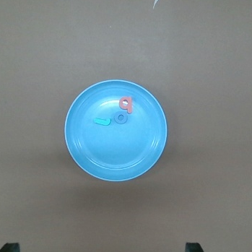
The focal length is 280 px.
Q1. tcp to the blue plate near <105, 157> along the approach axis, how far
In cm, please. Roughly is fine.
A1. 40 cm

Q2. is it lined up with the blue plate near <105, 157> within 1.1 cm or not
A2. no

